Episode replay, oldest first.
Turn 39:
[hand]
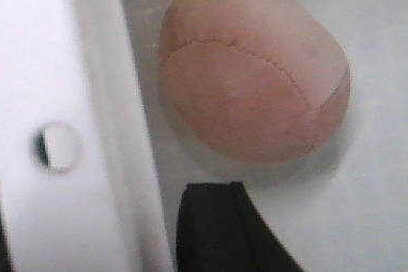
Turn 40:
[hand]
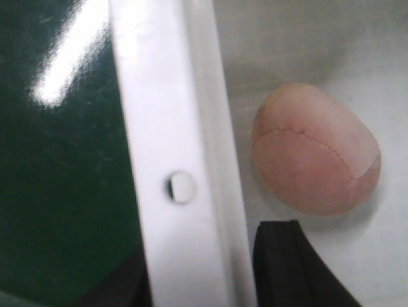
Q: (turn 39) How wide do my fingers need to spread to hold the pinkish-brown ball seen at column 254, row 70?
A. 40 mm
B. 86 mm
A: B.
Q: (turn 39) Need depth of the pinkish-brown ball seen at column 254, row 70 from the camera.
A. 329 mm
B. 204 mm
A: B.
